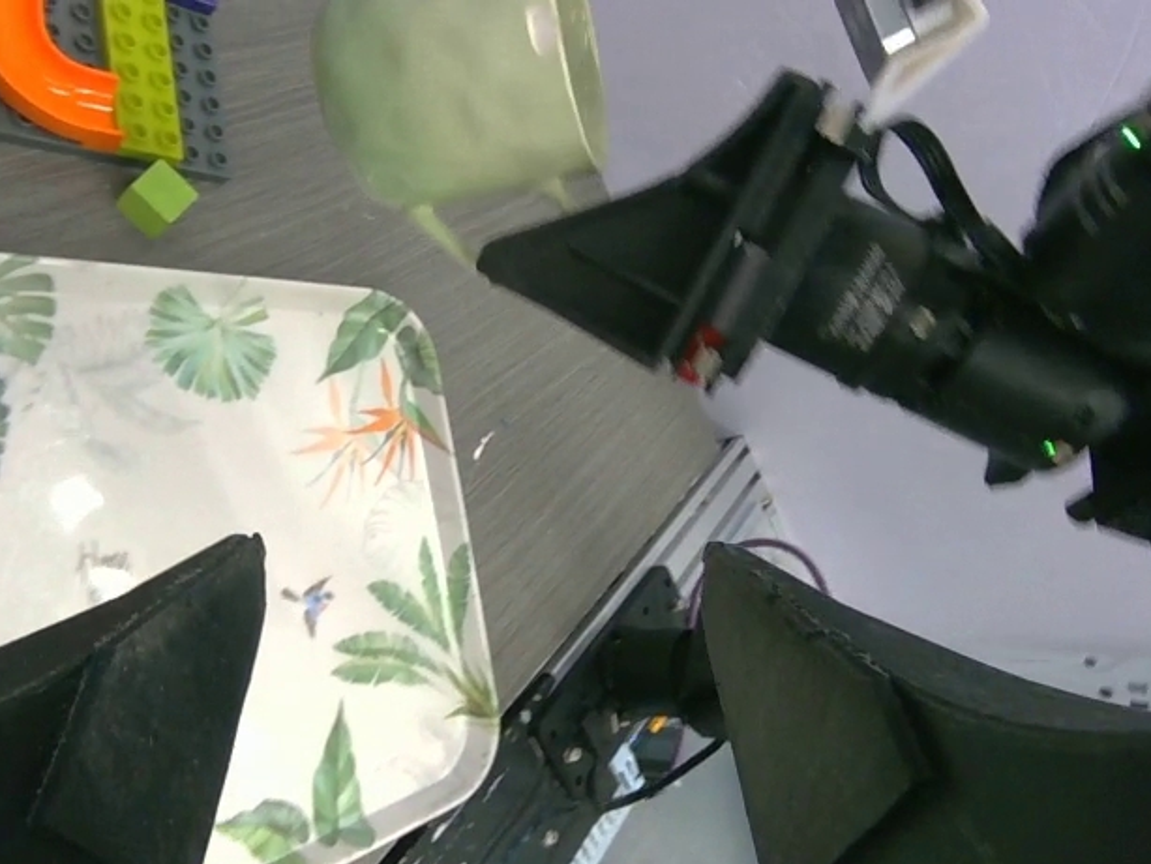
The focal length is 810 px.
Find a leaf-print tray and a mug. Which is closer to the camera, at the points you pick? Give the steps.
Leaf-print tray: pixel (0, 426), depth: about 34.4 cm
Mug: pixel (458, 83), depth: about 25.8 cm
Comparison: 25.8 < 34.4
Answer: mug
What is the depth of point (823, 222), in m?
0.242
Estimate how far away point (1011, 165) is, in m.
0.564
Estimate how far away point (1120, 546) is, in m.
0.651
